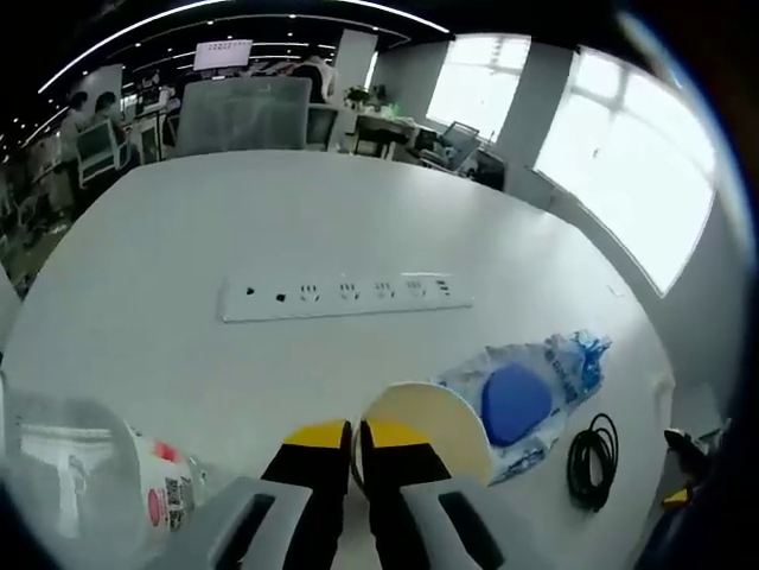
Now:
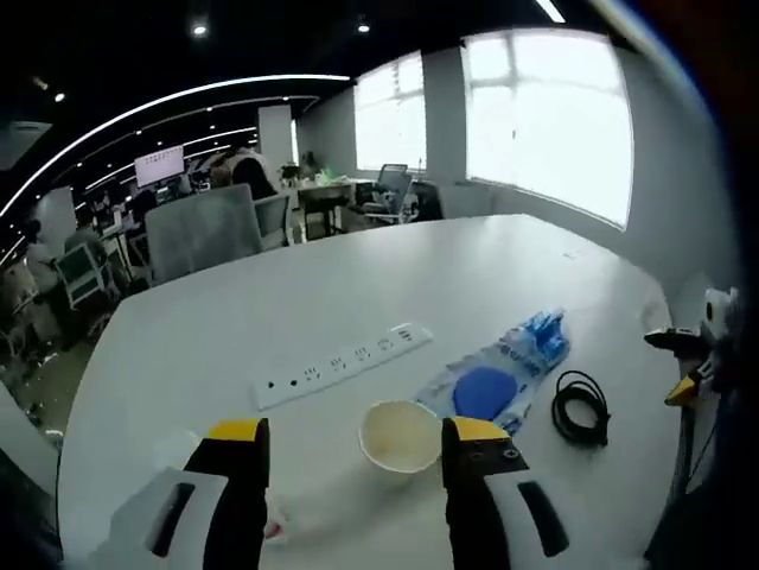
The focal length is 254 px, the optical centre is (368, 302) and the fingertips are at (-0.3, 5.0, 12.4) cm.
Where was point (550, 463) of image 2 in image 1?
[547, 511]
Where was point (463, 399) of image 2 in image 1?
[494, 400]
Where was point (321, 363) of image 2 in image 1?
[327, 284]
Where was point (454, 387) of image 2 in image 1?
[487, 380]
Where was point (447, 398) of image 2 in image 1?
[478, 391]
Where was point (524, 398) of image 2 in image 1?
[554, 425]
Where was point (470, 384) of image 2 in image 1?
[506, 383]
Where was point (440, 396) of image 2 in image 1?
[471, 385]
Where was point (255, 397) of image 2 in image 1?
[225, 301]
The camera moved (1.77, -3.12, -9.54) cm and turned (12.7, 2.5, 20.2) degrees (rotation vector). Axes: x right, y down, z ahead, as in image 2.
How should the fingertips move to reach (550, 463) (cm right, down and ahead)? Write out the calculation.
Same point in image 1: (547, 511)
Lens distortion: too large to triangulate
Depth ≈ 19.2 cm
Right of the camera ≈ 21.5 cm
Down from the camera ≈ 18.9 cm
From the fingertips = (right, down, depth) - fingertips = (21.5, 18.9, 19.2) - (-0.3, 5.0, 12.4) = (21.8, 13.9, 6.8) cm
Between the fingers? no
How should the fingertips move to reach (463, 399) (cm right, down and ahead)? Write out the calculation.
Same point in image 1: (494, 400)
Lens distortion: too large to triangulate
Depth ≈ 27.8 cm
Right of the camera ≈ 11.6 cm
Down from the camera ≈ 11.8 cm
From the fingertips = (right, down, depth) - fingertips = (11.6, 11.8, 27.8) - (-0.3, 5.0, 12.4) = (11.9, 6.8, 15.4) cm
Between the fingers? no
